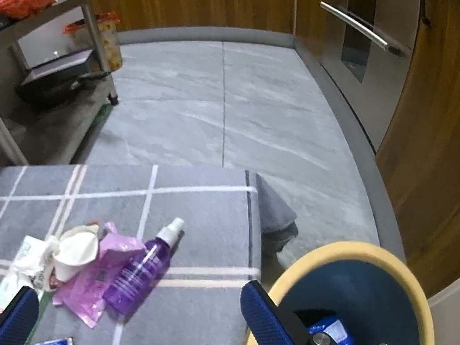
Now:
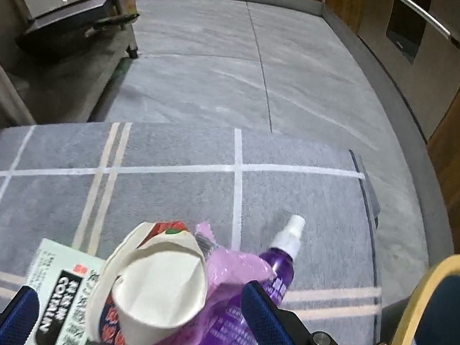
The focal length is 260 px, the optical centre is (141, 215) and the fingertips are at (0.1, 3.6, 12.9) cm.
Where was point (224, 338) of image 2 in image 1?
[119, 288]
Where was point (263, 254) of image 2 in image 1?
[149, 240]
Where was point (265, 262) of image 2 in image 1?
[140, 242]
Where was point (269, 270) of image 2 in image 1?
[145, 247]
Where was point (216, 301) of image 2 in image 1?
[112, 264]
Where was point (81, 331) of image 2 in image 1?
[41, 286]
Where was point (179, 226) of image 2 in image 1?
[94, 222]
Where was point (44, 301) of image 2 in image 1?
[23, 272]
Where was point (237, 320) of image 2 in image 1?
[127, 277]
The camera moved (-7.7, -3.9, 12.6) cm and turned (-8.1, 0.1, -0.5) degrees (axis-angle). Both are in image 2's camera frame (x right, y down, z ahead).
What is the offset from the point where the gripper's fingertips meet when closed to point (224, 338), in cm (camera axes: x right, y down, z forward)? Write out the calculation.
Match in image 1: (119, 288)
Lens distortion: too large to triangulate
Depth ≈ 13.9 cm
Right of the camera ≈ 5.0 cm
Down from the camera ≈ 7.5 cm
From the fingertips = (right, down, depth) − fingertips = (5.0, 7.5, 13.9) − (0.1, 3.6, 12.9) = (4.9, 3.9, 1.0) cm
Between the fingers? no
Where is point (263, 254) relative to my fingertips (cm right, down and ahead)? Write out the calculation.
Match in image 1: (149, 240)
Lens distortion: too large to triangulate
Depth ≈ 16.4 cm
Right of the camera ≈ 8.4 cm
Down from the camera ≈ 2.7 cm
From the fingertips = (right, down, depth) − fingertips = (8.4, 2.7, 16.4) − (0.1, 3.6, 12.9) = (8.3, -0.9, 3.5) cm
Between the fingers? no
